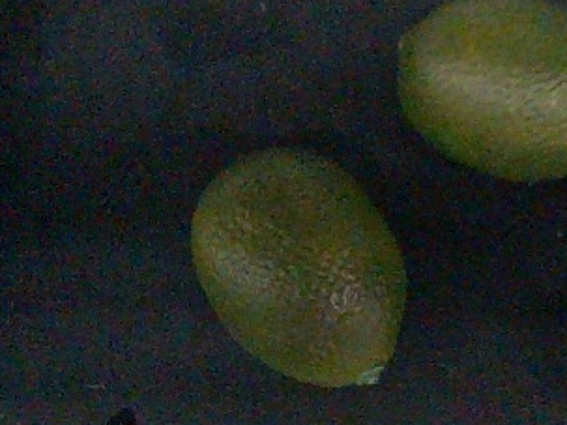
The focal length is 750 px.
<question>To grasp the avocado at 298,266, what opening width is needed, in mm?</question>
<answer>61 mm</answer>
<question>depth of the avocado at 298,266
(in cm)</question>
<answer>22.6 cm</answer>
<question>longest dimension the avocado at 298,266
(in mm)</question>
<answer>86 mm</answer>
